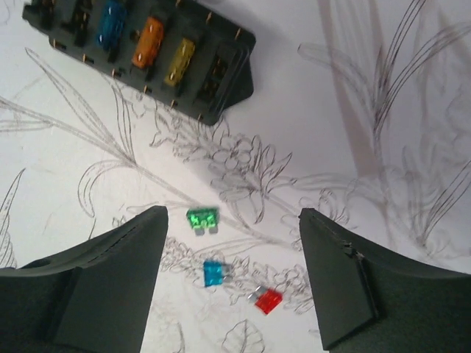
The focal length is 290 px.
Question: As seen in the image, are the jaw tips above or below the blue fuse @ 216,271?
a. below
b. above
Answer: b. above

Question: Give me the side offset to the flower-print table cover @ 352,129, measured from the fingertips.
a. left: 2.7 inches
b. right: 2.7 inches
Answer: b. right: 2.7 inches

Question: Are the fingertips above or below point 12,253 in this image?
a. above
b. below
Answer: a. above

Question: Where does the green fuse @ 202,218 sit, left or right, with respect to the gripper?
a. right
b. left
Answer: b. left

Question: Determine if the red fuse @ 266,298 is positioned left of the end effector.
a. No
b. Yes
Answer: a. No

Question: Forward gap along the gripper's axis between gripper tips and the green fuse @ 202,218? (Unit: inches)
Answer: 0.7 inches.

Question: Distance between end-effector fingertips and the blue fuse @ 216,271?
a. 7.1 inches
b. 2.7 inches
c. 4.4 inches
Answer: b. 2.7 inches

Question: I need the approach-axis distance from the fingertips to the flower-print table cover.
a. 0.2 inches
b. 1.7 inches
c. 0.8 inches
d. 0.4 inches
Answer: b. 1.7 inches

